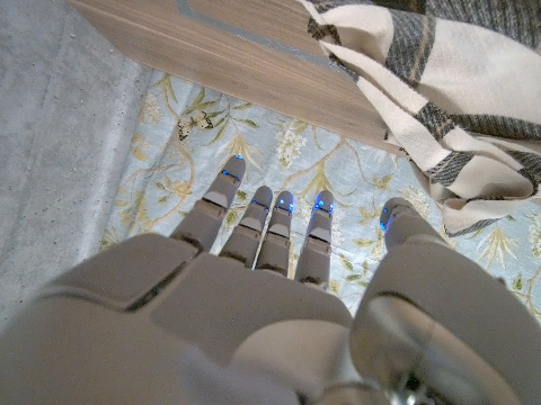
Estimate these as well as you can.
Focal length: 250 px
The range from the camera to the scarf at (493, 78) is 20.6 centimeters.
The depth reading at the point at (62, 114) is 48.5 centimeters.
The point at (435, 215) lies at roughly 58.8 centimeters from the camera.
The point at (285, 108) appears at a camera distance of 55.2 centimeters.
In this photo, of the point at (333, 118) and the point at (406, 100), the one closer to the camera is the point at (406, 100).
